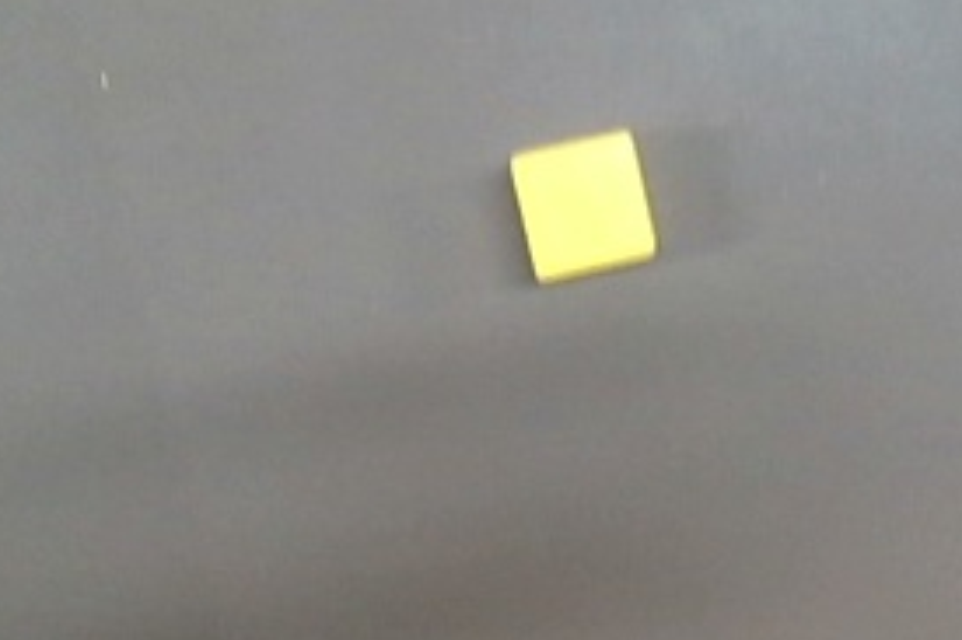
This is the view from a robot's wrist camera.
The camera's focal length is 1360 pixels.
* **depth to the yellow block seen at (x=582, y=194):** 55 centimetres.
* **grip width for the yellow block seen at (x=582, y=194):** 5 centimetres.
